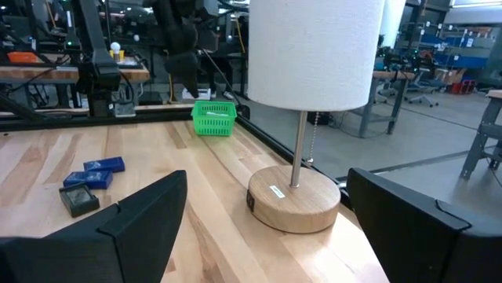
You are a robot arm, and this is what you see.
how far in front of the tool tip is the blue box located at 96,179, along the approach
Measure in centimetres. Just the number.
25.7
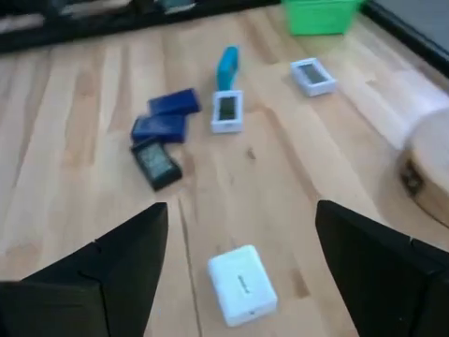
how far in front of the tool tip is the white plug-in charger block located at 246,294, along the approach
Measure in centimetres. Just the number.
7.0
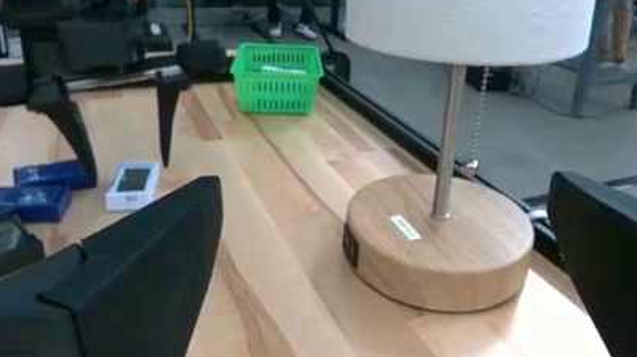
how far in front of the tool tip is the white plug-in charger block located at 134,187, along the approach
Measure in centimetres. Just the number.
29.5
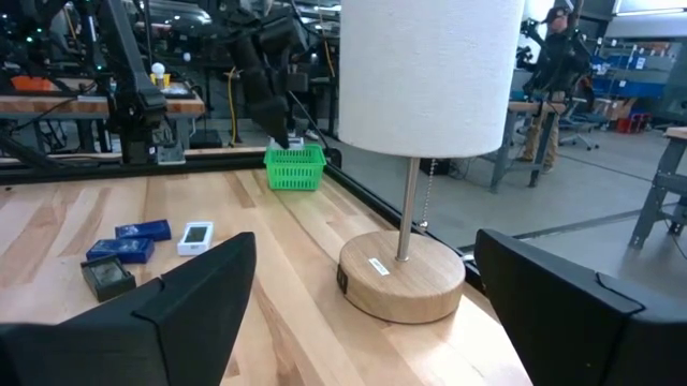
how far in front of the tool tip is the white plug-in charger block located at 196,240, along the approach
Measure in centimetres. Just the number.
29.2
